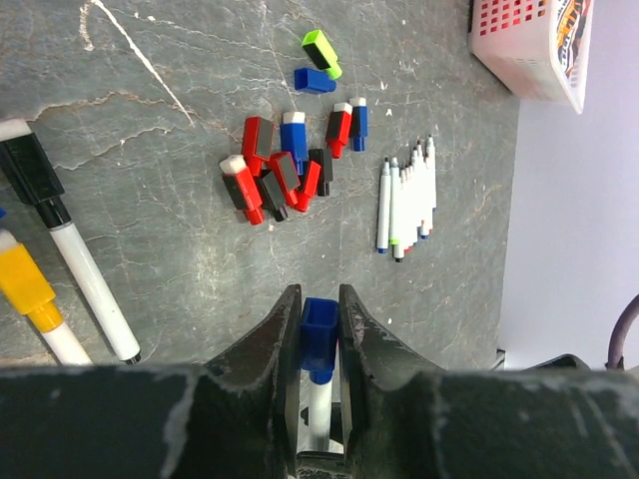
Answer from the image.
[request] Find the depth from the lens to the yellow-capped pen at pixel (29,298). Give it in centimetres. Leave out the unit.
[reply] 14.3
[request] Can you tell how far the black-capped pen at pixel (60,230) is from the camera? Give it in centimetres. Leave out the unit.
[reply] 15.0
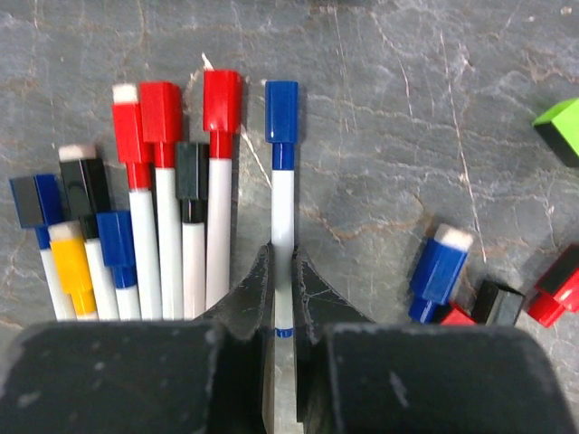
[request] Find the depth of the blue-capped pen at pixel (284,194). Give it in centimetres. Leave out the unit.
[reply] 13.8
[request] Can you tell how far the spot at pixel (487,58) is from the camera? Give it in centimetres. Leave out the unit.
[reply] 13.4
